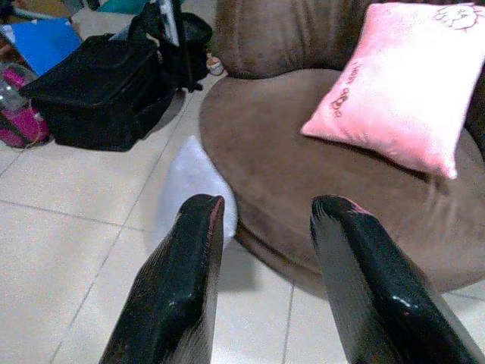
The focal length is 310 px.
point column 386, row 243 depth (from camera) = 7 centimeters
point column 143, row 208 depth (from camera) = 102 centimeters
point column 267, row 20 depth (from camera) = 74 centimeters
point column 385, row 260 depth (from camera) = 6 centimeters
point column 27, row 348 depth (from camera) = 78 centimeters
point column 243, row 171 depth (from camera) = 63 centimeters
